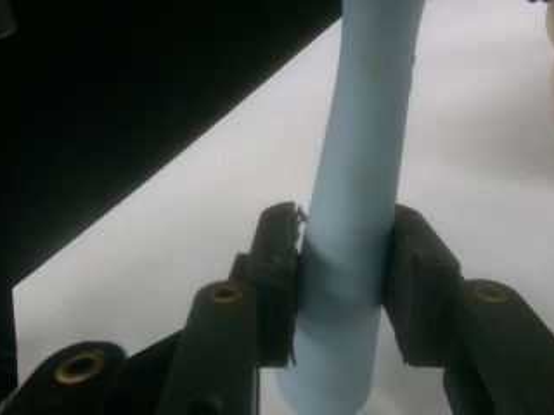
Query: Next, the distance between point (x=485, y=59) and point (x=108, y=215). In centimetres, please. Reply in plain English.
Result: Point (x=485, y=59) and point (x=108, y=215) are 36.5 centimetres apart.
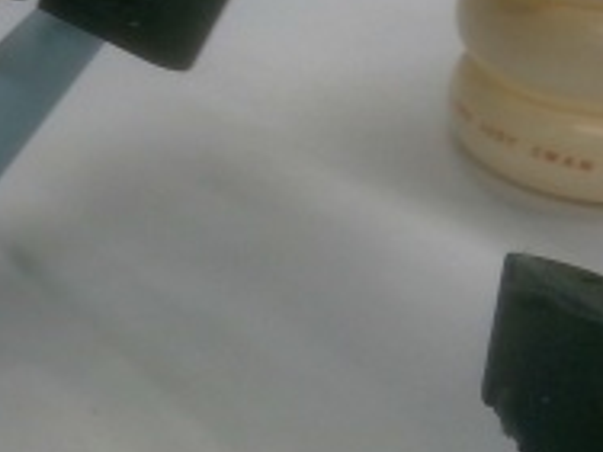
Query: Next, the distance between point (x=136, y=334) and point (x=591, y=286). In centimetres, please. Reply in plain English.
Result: Point (x=136, y=334) and point (x=591, y=286) are 14.5 centimetres apart.
